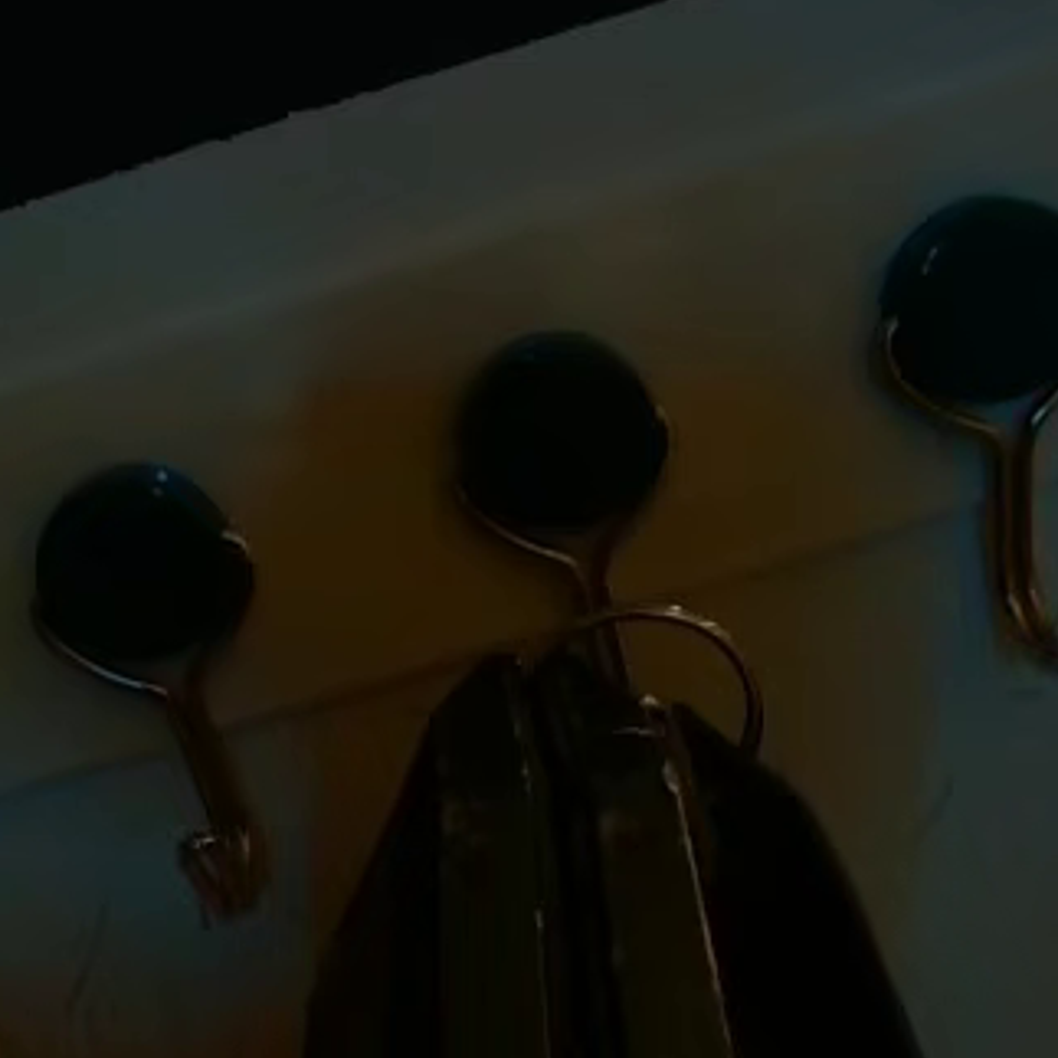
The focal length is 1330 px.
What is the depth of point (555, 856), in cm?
8.3
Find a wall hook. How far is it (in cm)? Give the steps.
Location: (994, 296)
Opposite edges: (988, 197), (1013, 635)
Apparent size = √((1013 − 988)² + (635 − 197)²) = 439 px
True size ≈ 4.0 cm
Depth = focal length × true size / apparent size = 1330 × 4.0 / 439 = 12.1 cm
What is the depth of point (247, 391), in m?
0.11
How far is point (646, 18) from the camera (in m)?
0.12
